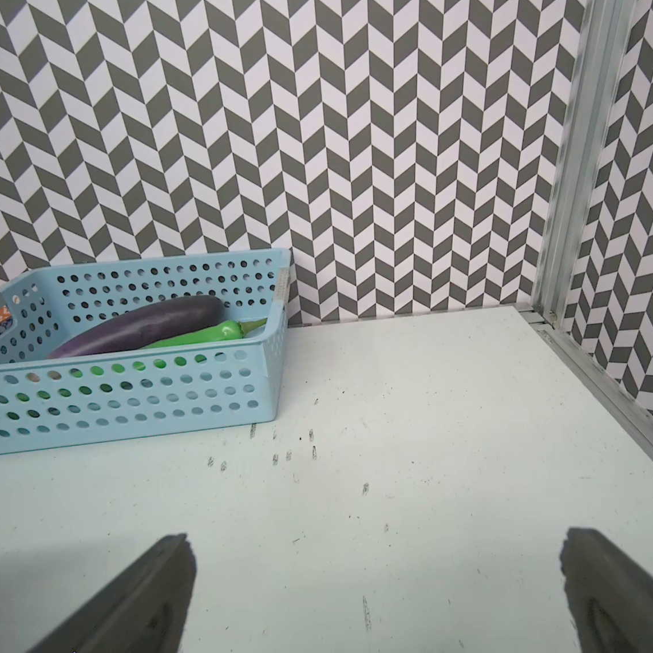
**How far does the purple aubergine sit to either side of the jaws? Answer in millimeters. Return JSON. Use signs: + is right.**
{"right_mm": -227}

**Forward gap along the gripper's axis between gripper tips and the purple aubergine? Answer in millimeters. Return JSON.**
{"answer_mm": 298}

